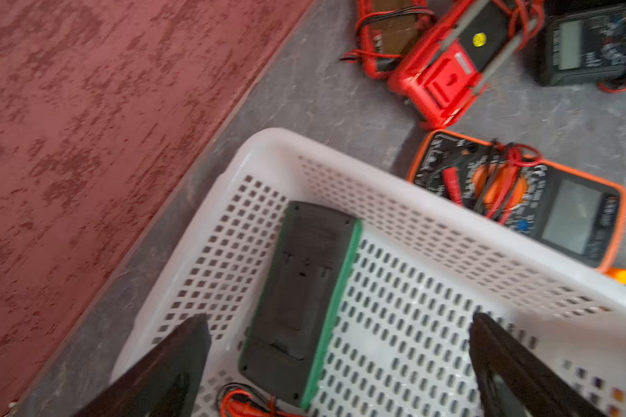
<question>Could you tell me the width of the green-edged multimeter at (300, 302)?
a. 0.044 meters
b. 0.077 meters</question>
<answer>b</answer>
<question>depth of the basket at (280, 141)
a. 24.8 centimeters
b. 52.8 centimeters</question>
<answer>a</answer>
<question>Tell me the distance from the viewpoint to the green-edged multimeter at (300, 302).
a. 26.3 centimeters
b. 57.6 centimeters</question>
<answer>a</answer>
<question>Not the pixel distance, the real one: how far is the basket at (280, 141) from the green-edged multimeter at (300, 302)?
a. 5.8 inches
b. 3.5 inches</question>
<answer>a</answer>
